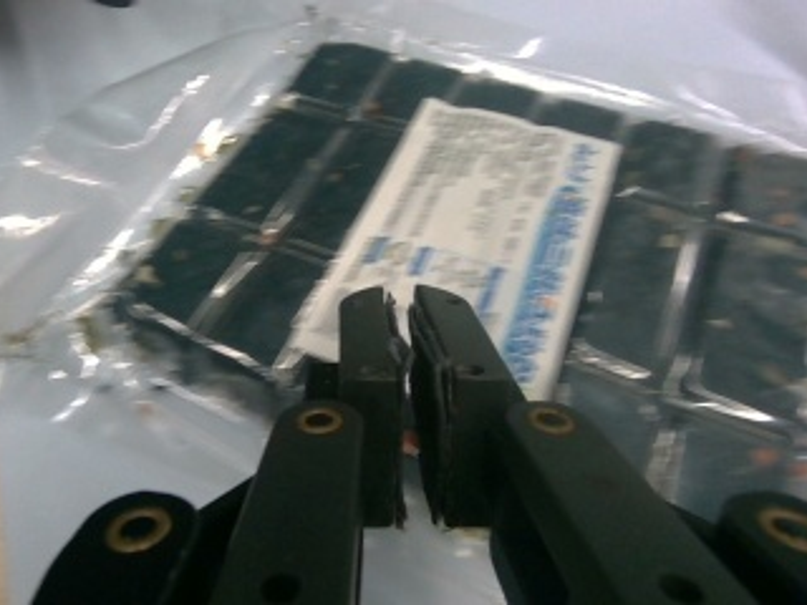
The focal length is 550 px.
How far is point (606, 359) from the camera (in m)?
0.129
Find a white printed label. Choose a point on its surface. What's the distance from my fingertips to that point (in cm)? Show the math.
Where the fingertips would meet: pixel (395, 334), depth ≈ 11.2 cm
White printed label: pixel (475, 240), depth ≈ 14.5 cm
Ahead = object depth − fingertip depth = 14.5 − 11.2 = 3.3 cm
Right of the fingertips ≈ 2.4 cm
Down from the fingertips ≈ -2.3 cm
Straight-line distance = √(ahead² + right² + down²) = √(3.3² + 2.4² + (-2.3)²) = 4.7 cm
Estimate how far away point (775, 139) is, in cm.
18.2
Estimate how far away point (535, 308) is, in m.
0.134
